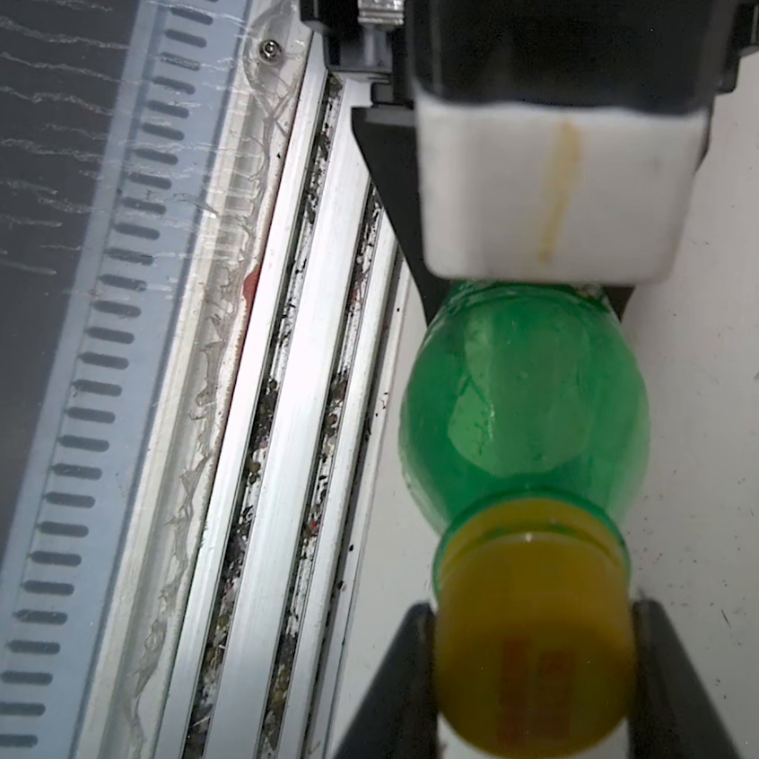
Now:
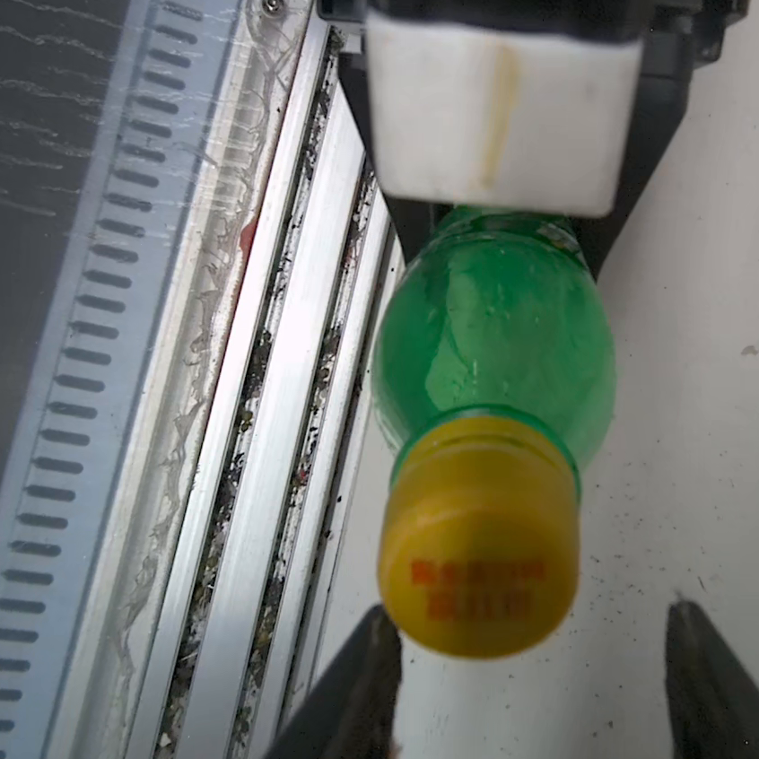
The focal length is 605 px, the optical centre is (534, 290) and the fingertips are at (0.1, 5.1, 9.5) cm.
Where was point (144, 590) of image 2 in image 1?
[154, 655]
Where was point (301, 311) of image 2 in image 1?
[307, 357]
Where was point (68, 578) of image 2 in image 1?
[75, 646]
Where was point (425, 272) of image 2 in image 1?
[450, 333]
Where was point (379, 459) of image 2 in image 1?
[405, 522]
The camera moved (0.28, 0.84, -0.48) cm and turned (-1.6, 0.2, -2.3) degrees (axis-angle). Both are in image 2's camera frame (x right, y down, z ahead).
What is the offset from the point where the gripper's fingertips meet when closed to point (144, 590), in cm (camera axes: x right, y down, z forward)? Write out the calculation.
Same point in image 1: (154, 655)
Lens distortion: small, but non-square pixels can throw off triangulation
Depth by eye ≈ 26.8 cm
Right of the camera ≈ -17.3 cm
Down from the camera ≈ 12.4 cm
From the fingertips = (right, down, depth) − fingertips = (-17.3, 12.4, 26.8) − (0.1, 5.1, 9.5) = (-17.4, 7.3, 17.3) cm
Would closing now pinch that exact spot? no
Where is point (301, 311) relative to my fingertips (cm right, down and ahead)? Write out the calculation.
Same point in image 1: (307, 357)
Lens distortion: small, but non-square pixels can throw off triangulation
Depth by eye ≈ 29.4 cm
Right of the camera = (x − centre x) × depth / focal length = (301 − 534) × 29.4 / 605 = -11.3 cm
Down from the camera = (y − centre y) × depth / focal length = (311 − 290) × 29.4 / 605 = 1.0 cm
From the fingertips = (right, down, depth) − fingertips = (-11.3, 1.0, 29.4) − (0.1, 5.1, 9.5) = (-11.4, -4.1, 19.9) cm
Would closing now pinch that exact spot? no
